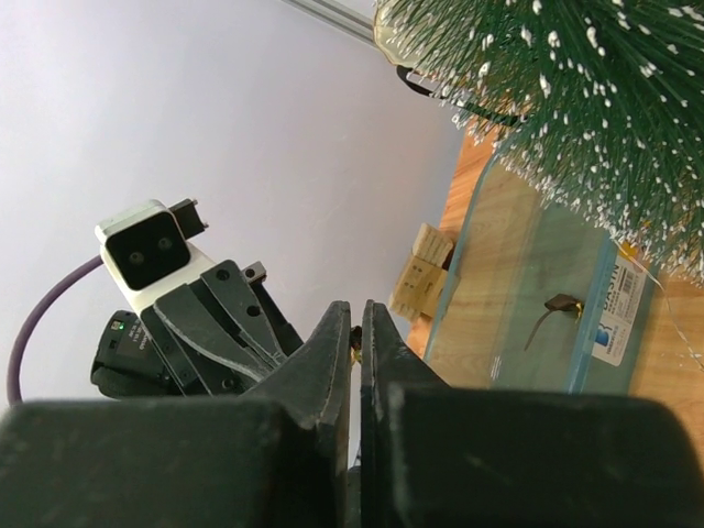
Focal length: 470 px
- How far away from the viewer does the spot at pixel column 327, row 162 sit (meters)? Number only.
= 0.884
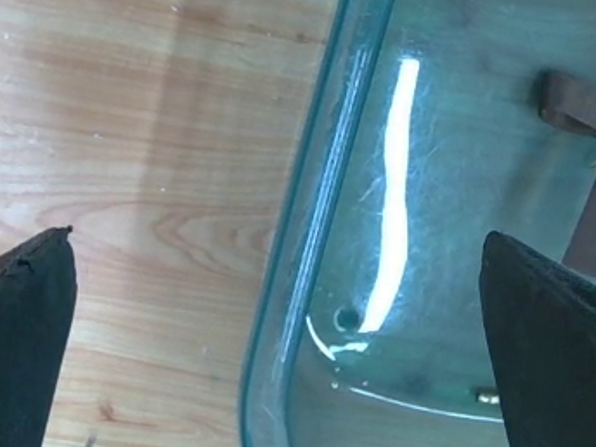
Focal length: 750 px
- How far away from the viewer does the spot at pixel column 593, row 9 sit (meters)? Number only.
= 0.306
